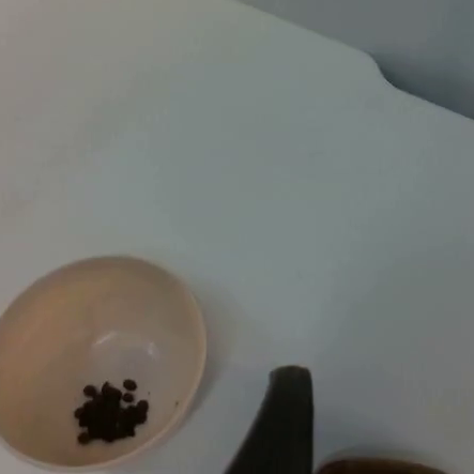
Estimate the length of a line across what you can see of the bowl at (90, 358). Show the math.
Physical size ≈ 13.5 cm
Opposite edges: (48, 274), (136, 451)
Size in the image = sqrt((136 - 48)^2 + (451 - 274)^2) = 198 px
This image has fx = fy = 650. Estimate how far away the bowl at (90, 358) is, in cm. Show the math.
Distance = focal length * physical size / size in the image = 650 * 13.5 / 198 = 44.3 cm
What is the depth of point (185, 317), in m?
0.45
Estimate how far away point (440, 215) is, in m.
0.55
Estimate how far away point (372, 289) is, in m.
0.51
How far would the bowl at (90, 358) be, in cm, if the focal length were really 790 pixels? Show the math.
Distance = focal length * physical size / size in the image = 790 * 13.5 / 198 = 53.9 cm
